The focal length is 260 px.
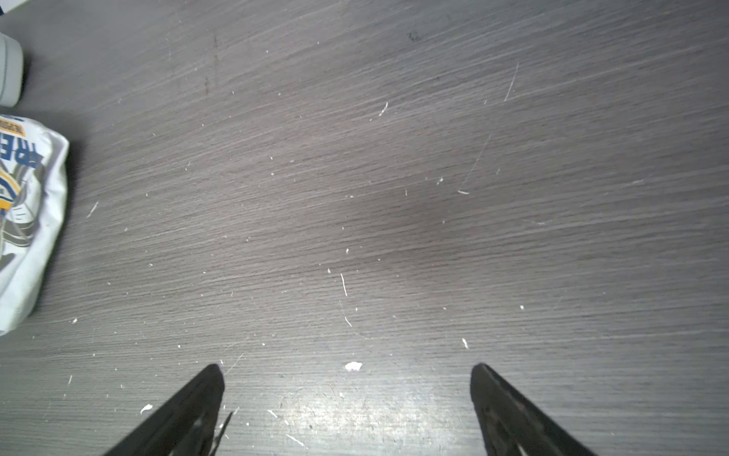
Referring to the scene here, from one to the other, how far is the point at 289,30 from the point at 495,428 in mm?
302

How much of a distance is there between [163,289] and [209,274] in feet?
0.193

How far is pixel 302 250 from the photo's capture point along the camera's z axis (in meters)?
0.214

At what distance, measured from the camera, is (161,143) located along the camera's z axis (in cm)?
27.6

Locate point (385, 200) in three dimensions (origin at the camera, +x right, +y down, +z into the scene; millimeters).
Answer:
(25, -20, 197)

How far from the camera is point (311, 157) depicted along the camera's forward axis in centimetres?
22.0

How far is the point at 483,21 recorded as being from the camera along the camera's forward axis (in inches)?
7.47

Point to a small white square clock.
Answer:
(10,71)

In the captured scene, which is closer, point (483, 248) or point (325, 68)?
point (483, 248)

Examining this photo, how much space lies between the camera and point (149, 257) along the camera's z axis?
0.867ft

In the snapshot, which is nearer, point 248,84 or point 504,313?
point 504,313

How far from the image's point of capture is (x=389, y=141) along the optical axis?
201 millimetres

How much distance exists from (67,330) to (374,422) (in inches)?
14.22

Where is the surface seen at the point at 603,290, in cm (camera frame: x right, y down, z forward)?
(15.1, 3.5, 15.3)

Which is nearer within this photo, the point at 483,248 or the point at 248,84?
the point at 483,248

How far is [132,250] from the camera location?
0.273 m

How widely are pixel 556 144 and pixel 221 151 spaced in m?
0.276

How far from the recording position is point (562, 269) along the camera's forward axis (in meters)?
0.160
